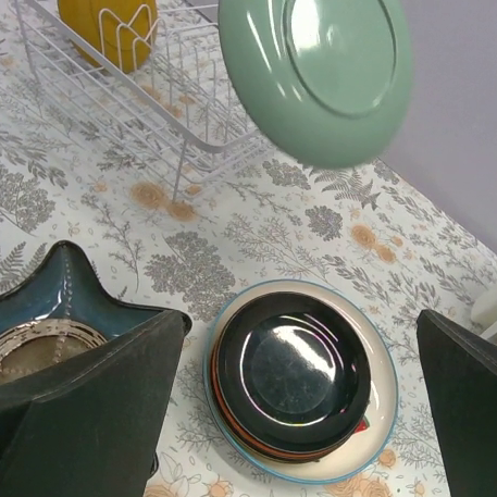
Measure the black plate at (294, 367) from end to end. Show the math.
True size ~ 14.7 cm
Edge pixels: (267, 294), (319, 450)
Apparent size = sqrt((319 - 267)**2 + (450 - 294)**2) = 164 px
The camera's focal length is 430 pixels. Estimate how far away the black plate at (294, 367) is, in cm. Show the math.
Distance = focal length * true size / apparent size = 430 * 14.7 / 164 = 38.5 cm
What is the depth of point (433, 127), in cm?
67.6
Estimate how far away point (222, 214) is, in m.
0.52
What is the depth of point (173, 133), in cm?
56.6
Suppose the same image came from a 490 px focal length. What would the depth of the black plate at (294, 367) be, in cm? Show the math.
Distance = focal length * true size / apparent size = 490 * 14.7 / 164 = 43.9 cm
